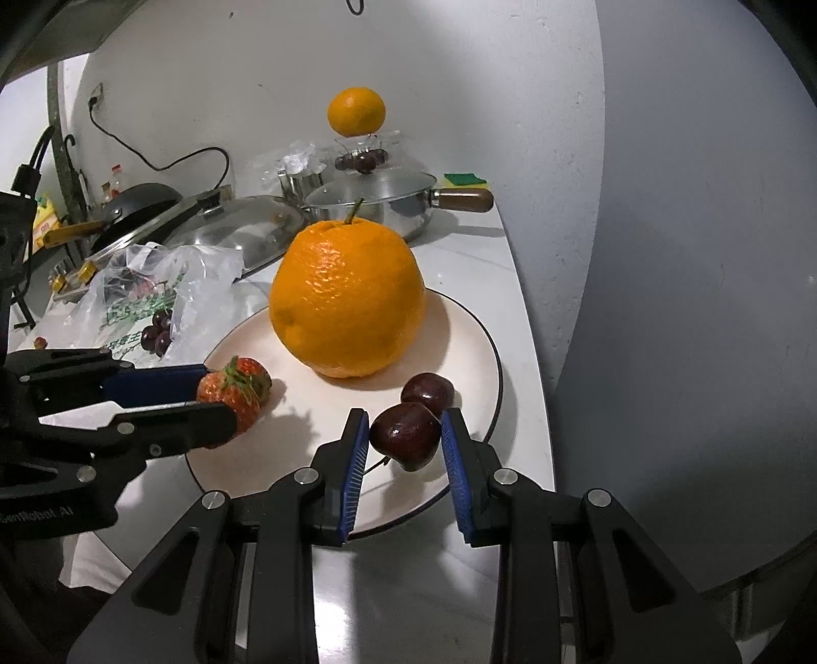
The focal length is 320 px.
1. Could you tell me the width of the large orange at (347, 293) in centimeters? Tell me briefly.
It measures about 8.3 centimetres.
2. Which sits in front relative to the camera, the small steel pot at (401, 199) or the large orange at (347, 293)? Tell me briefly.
the large orange
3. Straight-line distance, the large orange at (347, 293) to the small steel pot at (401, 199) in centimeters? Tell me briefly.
Looks like 20.9 centimetres.
